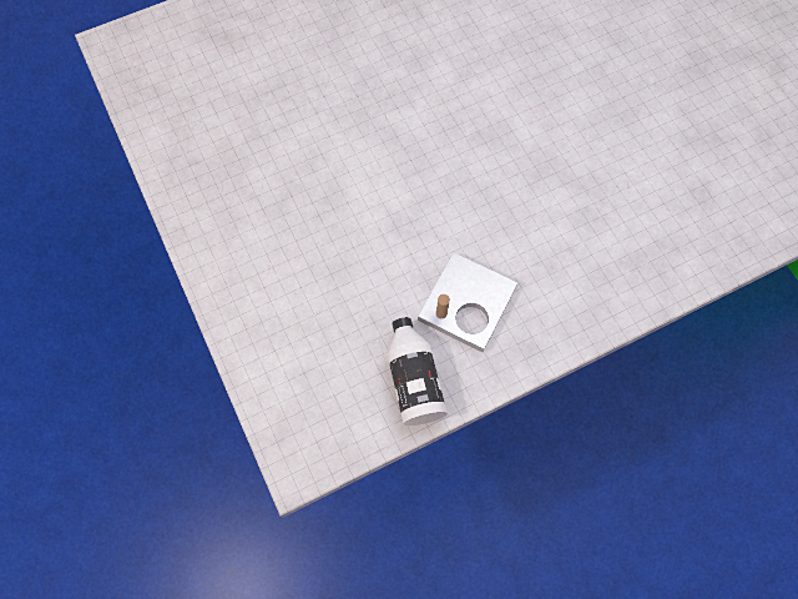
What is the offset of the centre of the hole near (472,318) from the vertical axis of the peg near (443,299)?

roughly 4.7cm

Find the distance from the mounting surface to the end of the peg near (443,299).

roughly 5.9cm

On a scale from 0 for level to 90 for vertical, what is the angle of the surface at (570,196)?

roughly 0°

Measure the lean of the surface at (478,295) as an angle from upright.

roughly 90°

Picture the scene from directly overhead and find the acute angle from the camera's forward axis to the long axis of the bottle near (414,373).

roughly 13°

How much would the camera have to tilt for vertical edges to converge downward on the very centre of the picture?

roughly 21°

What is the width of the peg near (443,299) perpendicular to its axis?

roughly 1.8cm

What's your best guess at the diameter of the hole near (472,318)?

roughly 5.1cm

